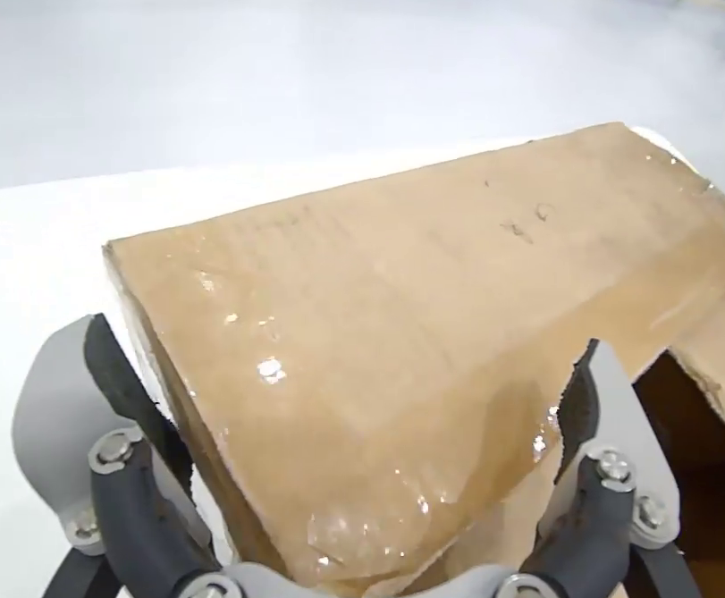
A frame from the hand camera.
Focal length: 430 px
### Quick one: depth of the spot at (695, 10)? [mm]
Around 4083 mm.

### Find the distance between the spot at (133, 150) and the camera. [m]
Maybe 1.166 m.

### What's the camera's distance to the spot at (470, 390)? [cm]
Close to 13.7 cm.

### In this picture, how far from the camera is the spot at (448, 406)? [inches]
It's about 5.2 in away.

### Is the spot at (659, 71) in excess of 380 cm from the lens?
No.

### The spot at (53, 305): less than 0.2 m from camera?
No.

